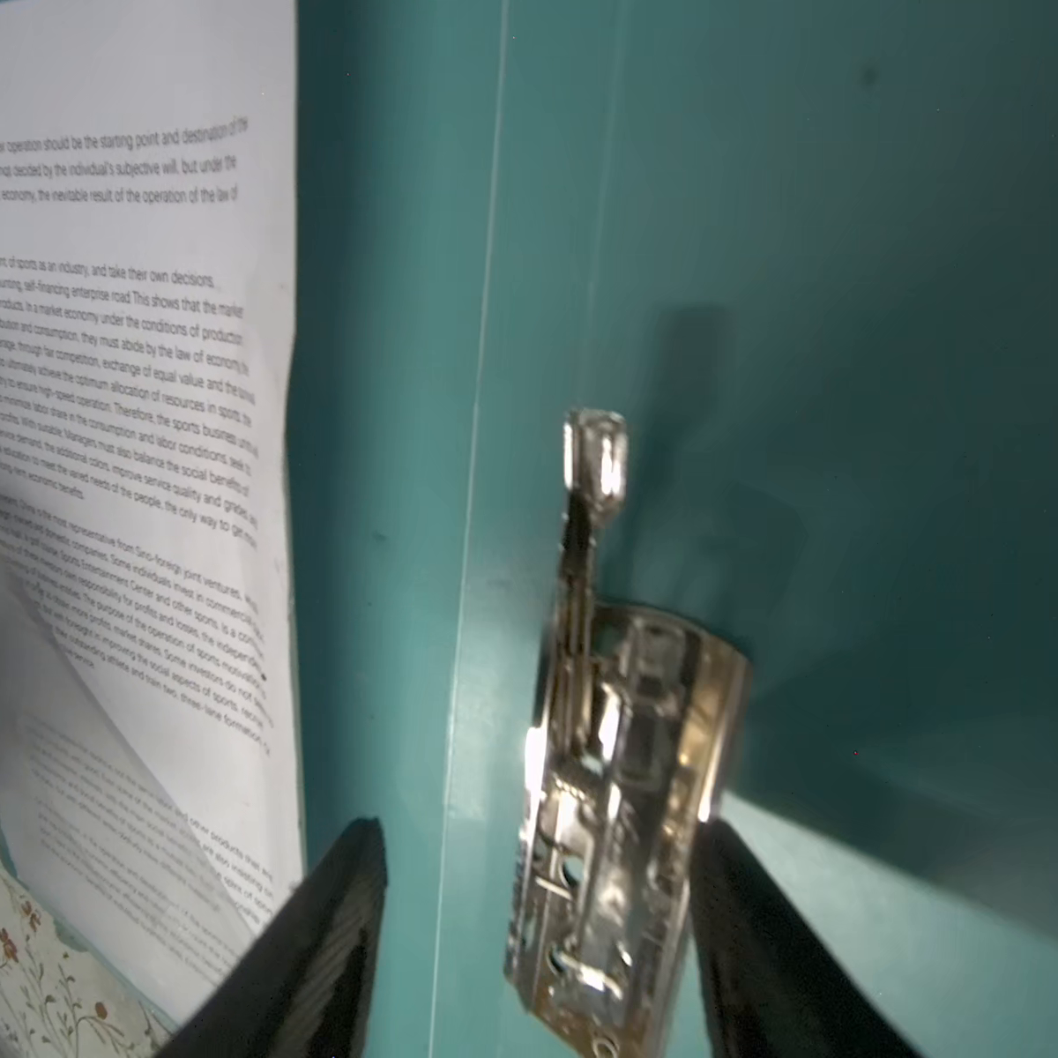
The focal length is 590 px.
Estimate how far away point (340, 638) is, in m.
0.140
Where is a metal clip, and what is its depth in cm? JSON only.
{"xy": [643, 681], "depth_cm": 10.3}
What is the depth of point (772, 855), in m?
0.102
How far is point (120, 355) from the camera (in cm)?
15.6
